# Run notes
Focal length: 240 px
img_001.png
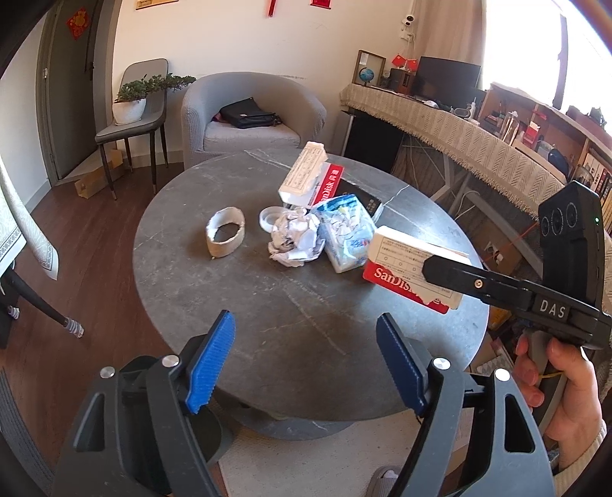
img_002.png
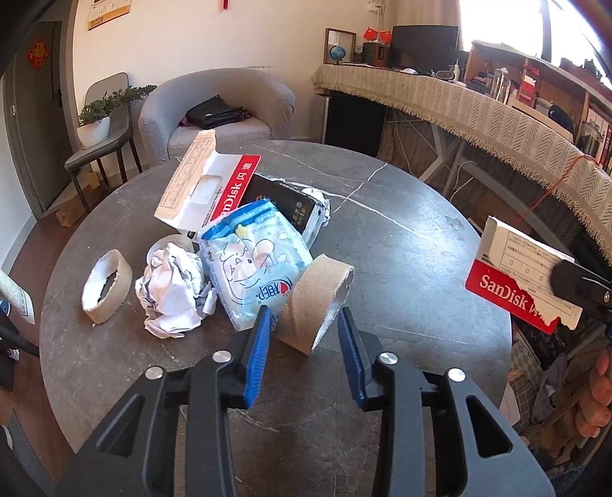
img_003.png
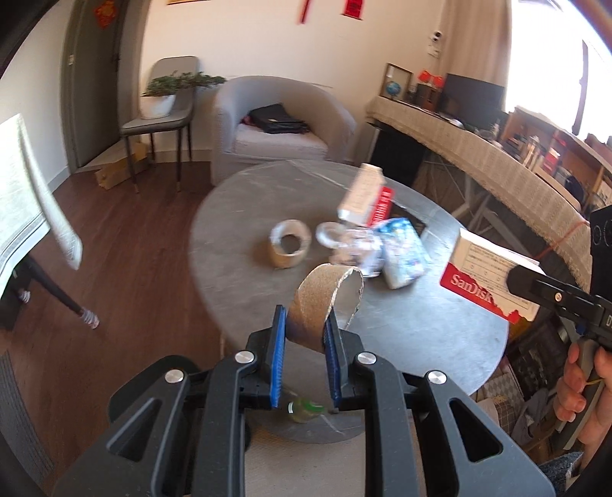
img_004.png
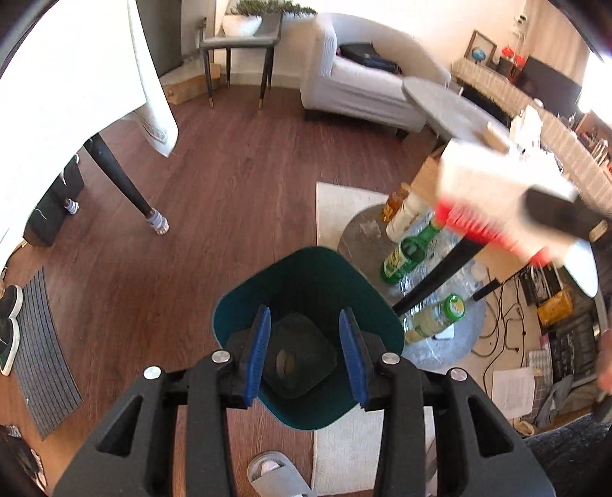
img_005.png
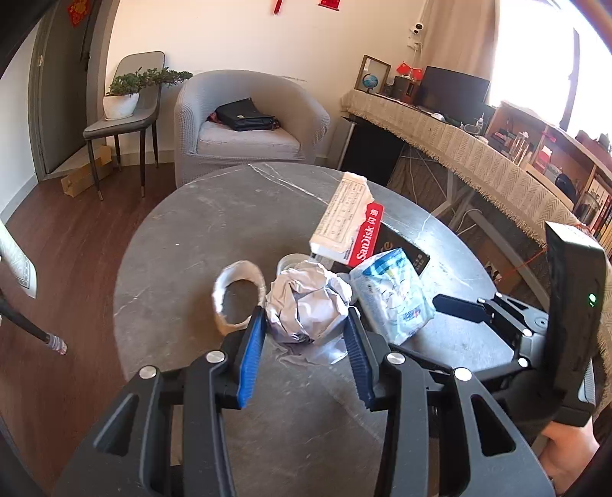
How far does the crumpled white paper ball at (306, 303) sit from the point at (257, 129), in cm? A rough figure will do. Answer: Roughly 119 centimetres.
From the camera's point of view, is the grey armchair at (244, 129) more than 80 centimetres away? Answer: yes
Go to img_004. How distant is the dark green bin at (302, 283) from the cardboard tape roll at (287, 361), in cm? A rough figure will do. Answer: approx 21 centimetres
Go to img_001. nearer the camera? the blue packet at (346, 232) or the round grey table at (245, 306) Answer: The round grey table, by the look of it.
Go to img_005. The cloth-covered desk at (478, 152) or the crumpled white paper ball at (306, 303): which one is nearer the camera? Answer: Closer: the crumpled white paper ball
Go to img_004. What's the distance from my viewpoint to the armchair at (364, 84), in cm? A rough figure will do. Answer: Somewhere near 87 centimetres.
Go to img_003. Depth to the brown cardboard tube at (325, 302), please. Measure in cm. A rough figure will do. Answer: Somewhere near 11 centimetres.
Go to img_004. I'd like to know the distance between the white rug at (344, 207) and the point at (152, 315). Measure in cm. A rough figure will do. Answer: 72 centimetres
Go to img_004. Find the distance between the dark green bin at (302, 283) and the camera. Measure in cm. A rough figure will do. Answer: The dark green bin at (302, 283) sits about 45 centimetres away.
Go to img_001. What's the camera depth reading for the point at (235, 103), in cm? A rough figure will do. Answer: 121 centimetres or so.
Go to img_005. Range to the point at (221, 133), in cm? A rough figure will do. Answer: Approximately 94 centimetres.
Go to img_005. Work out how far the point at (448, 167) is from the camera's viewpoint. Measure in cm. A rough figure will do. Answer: Depth: 82 centimetres.
